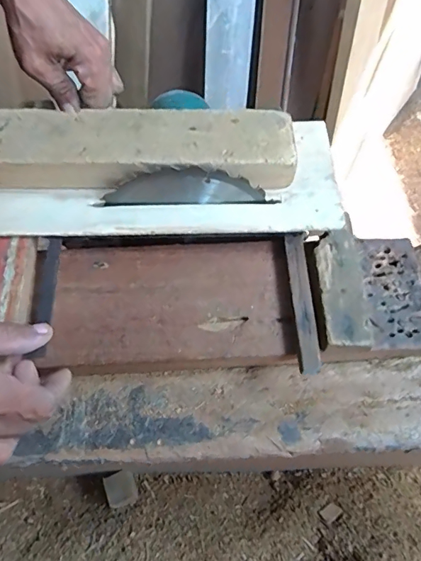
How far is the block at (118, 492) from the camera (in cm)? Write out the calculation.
Opposite edges: (115, 472), (125, 506)
Actual span: about 5.3 cm
Span in the image = sqrt((125 - 115)^2 + (506 - 472)^2) = 35 px
Focal length: about 440 px
Depth = focal length * actual span / span in the image = 440 * 5.3 / 35 = 66.6 cm
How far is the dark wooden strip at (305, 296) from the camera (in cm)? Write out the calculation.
Opposite edges: (294, 234), (312, 374)
Actual span: about 12.0 cm
Span in the image = sqrt((312 - 294)^2 + (374 - 234)^2) = 141 px
Depth = focal length * actual span / span in the image = 440 * 12.0 / 141 = 37.4 cm
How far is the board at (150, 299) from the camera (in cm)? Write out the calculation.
Opposite edges: (52, 313), (290, 301)
Actual span: about 20.6 cm
Span in the image = sqrt((290 - 52)^2 + (313 - 301)^2) = 238 px
Depth = focal length * actual span / span in the image = 440 * 20.6 / 238 = 38.1 cm
